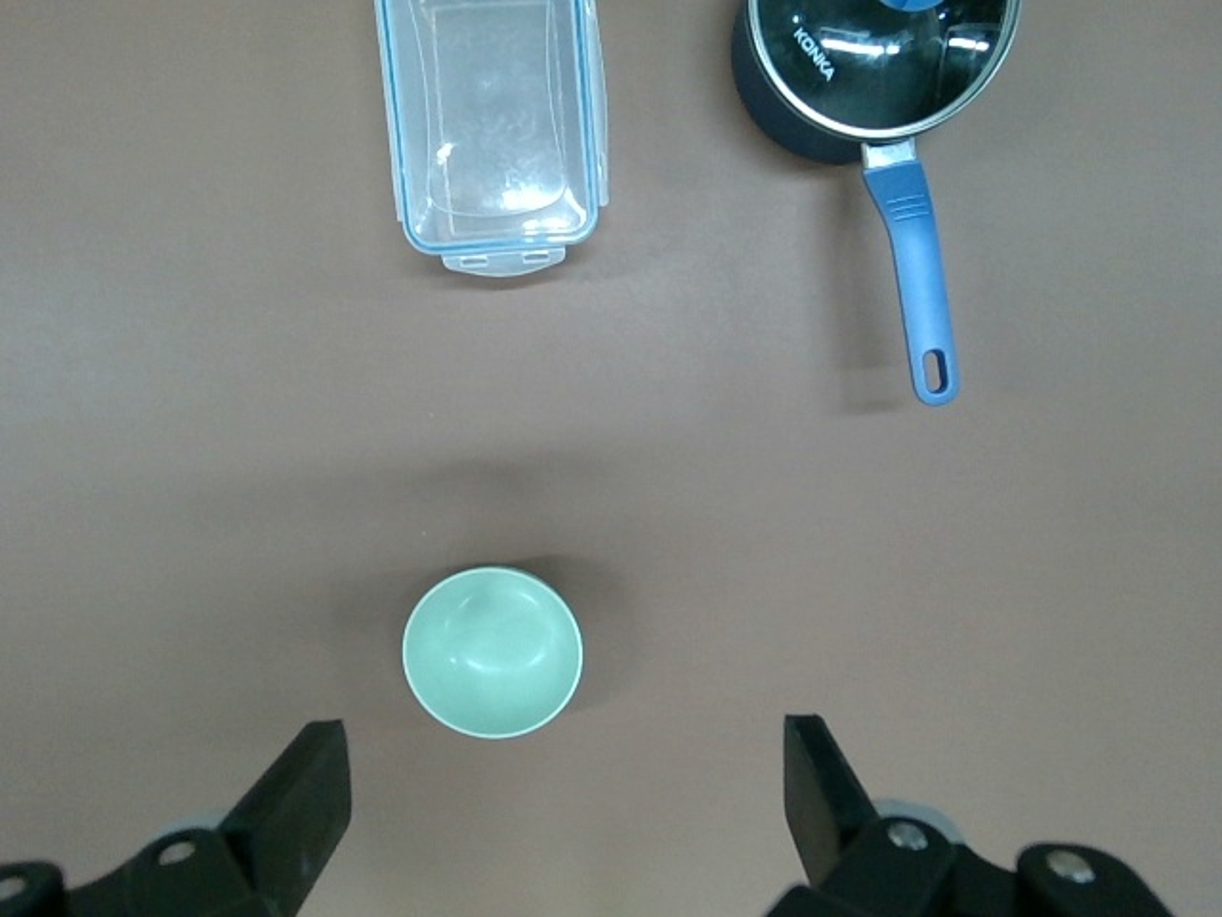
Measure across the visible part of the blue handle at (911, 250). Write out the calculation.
Physical size ≈ 15.1 cm
Opposite edges: (892, 165), (947, 401)
Apparent size = √((947 - 892)² + (401 - 165)²) = 242 px
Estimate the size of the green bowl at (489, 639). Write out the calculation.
Physical size ≈ 13.6 cm
Opposite edges: (403, 653), (581, 653)
Apparent size = 581 - 403 = 178 px
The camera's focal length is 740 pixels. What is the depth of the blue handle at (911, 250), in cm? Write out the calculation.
Depth = focal length · physical size / apparent size = 740 · 15.1 / 242 = 46.2 cm
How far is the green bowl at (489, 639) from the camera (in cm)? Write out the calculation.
Depth = focal length · physical size / apparent size = 740 · 13.6 / 178 = 56.5 cm
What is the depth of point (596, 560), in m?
0.600
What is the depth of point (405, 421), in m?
0.577
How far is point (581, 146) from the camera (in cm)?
49.5
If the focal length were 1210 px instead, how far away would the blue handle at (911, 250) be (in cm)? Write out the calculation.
Depth = focal length · physical size / apparent size = 1210 · 15.1 / 242 = 75.5 cm
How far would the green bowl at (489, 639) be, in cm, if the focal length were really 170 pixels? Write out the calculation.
Depth = focal length · physical size / apparent size = 170 · 13.6 / 178 = 13.0 cm
